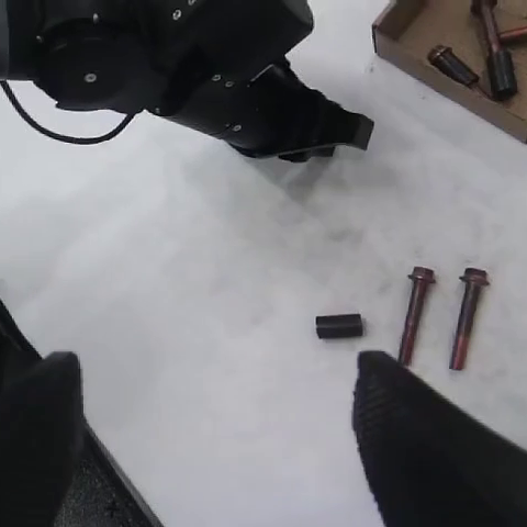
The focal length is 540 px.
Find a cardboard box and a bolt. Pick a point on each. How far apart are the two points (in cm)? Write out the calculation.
Cardboard box: at (412, 26), depth ≈ 47.1 cm
Bolt: at (475, 280), depth ≈ 39.4 cm
Offset in the image plane ≈ 21.4 cm
Depth offset = 47.1 − 39.4 = 7.7 cm
Total distance = √(offset in the image plane² + depth offset²) = √(21.4² + 7.7²) = 22.7 cm
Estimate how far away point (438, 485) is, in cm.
8.1
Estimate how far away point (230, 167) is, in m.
0.50
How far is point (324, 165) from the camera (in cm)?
46.7
